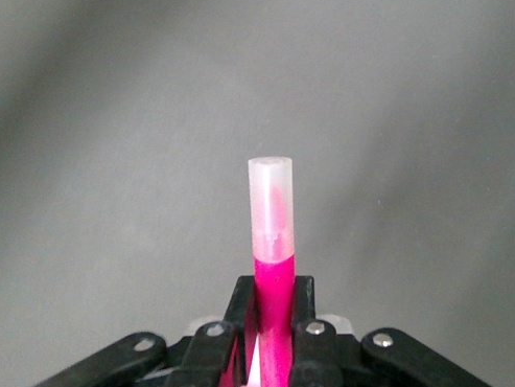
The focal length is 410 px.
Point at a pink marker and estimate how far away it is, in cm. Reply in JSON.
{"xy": [272, 212], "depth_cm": 14.3}
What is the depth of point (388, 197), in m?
0.484
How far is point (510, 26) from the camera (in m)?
0.500
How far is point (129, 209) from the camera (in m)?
0.456
